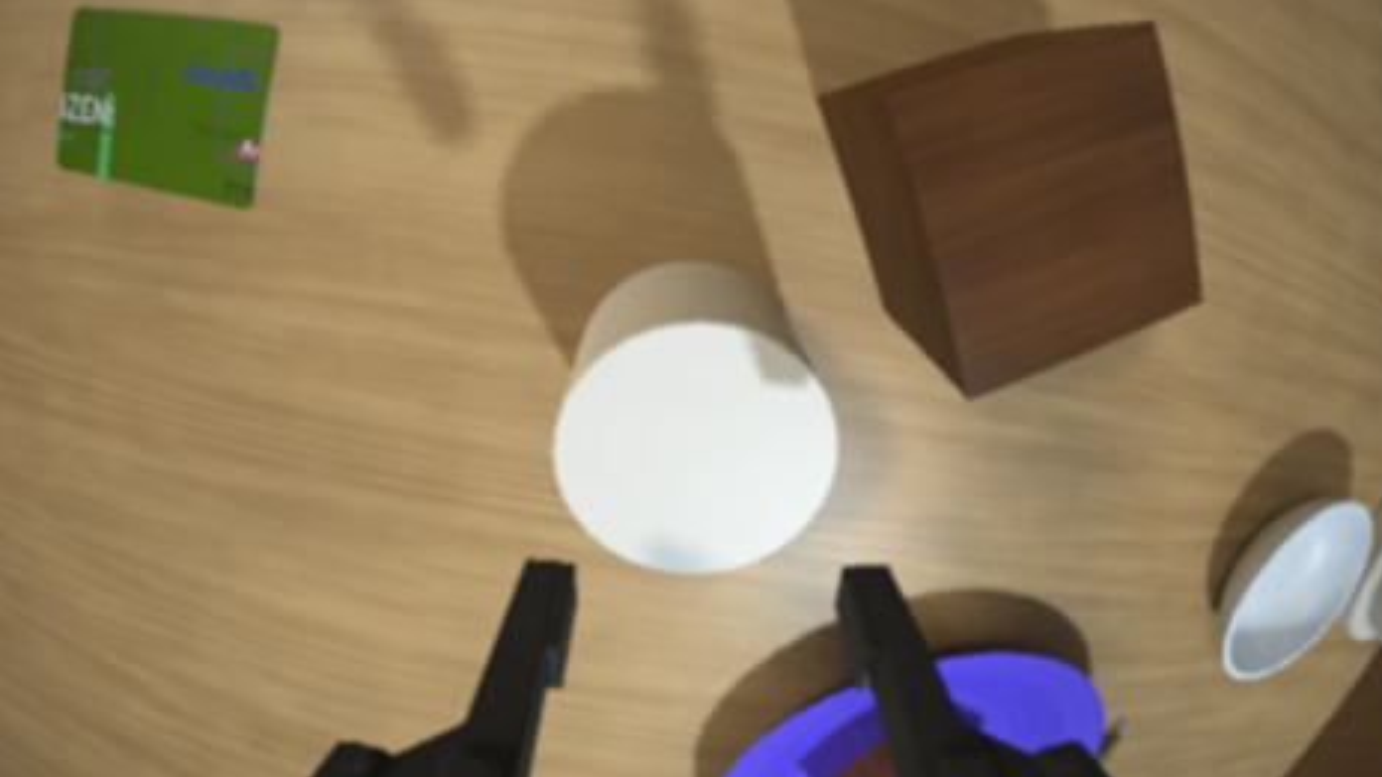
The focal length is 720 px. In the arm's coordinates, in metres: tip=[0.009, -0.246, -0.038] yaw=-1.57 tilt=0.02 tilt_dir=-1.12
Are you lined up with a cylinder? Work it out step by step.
Cylinder: at (692, 424)
Where the gripper would land: (700, 488)
Gap right in the image ≈ -0.002 m
Gap up in the image ≈ 0.016 m
Image right, in the arm's axes = (cos(yaw), sin(yaw)) = (cos(-1.57), sin(-1.57)) = (0.001, -1.000)
Image up, in the arm's axes = (-sin(yaw), cos(yaw)) = (1.000, 0.001)
Move = gap right × image right + gap up × image up = -0.002 × (0.001, -1.000) + 0.016 × (1.000, 0.001) = (0.016, 0.002) m
Target = tip + move = (0.009, -0.246) + (0.016, 0.002) = (0.025, -0.244) m
Distance to move = √(0.016² + 0.002²) = 0.016 m
Lined up (within 0.02 m)? 0.016 < 0.02, so yes
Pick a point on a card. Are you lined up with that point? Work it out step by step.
Card: at (168, 102)
Where the gripper would land: (700, 488)
Gap right in the image ≈ -0.156 m
Gap up in the image ≈ 0.089 m
Image right, in the arm's axes = (cos(yaw), sin(yaw)) = (cos(-1.57), sin(-1.57)) = (0.001, -1.000)
Image up, in the arm's axes = (-sin(yaw), cos(yaw)) = (1.000, 0.001)
Move = gap right × image right + gap up × image up = -0.156 × (0.001, -1.000) + 0.089 × (1.000, 0.001) = (0.089, 0.156) m
Target = tip + move = (0.009, -0.246) + (0.089, 0.156) = (0.098, -0.090) m
Distance to move = √(0.089² + 0.156²) = 0.180 m
Lined up (within 0.02 m)? 0.180 ≥ 0.02, so no
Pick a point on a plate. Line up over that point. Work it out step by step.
Plate: at (847, 727)
Where the gripper would land: (700, 488)
Gap right in the image ≈ 0.066 m
Gap up in the image ≈ -0.140 m
Image right, in the arm's axes = (cos(yaw), sin(yaw)) = (cos(-1.57), sin(-1.57)) = (0.001, -1.000)
Image up, in the arm's axes = (-sin(yaw), cos(yaw)) = (1.000, 0.001)
Move = gap right × image right + gap up × image up = 0.066 × (0.001, -1.000) + (-0.140) × (1.000, 0.001) = (-0.140, -0.066) m
Target = tip + move = (0.009, -0.246) + (-0.140, -0.066) = (-0.131, -0.312) m
Distance to move = √((-0.140)² + (-0.066)²) = 0.155 m
Lined up before the move (within 0.02 m)? 0.155 ≥ 0.02, so no
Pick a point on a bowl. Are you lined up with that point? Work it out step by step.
Bowl: at (1291, 584)
Where the gripper would land: (700, 488)
Gap right in the image ≈ 0.285 m
Gap up in the image ≈ -0.094 m
Image right, in the arm's axes = (cos(yaw), sin(yaw)) = (cos(-1.57), sin(-1.57)) = (0.001, -1.000)
Image up, in the arm's axes = (-sin(yaw), cos(yaw)) = (1.000, 0.001)
Move = gap right × image right + gap up × image up = 0.285 × (0.001, -1.000) + (-0.094) × (1.000, 0.001) = (-0.094, -0.285) m
Target = tip + move = (0.009, -0.246) + (-0.094, -0.285) = (-0.085, -0.531) m
Distance to move = √((-0.094)² + (-0.285)²) = 0.300 m
Lined up (within 0.02 m)? 0.300 ≥ 0.02, so no
